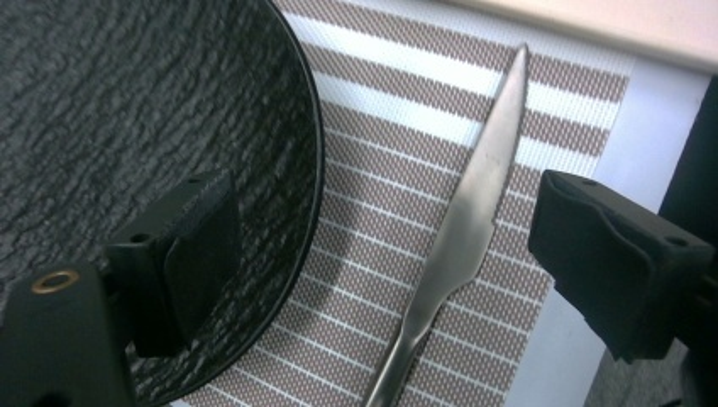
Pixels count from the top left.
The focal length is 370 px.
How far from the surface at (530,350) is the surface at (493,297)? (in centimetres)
Approximately 2.4cm.
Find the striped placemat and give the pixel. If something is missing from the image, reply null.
(381,144)
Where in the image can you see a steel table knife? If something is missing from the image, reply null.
(469,221)
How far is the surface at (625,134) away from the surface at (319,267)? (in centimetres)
It's about 13.5cm.
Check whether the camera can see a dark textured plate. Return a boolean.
true
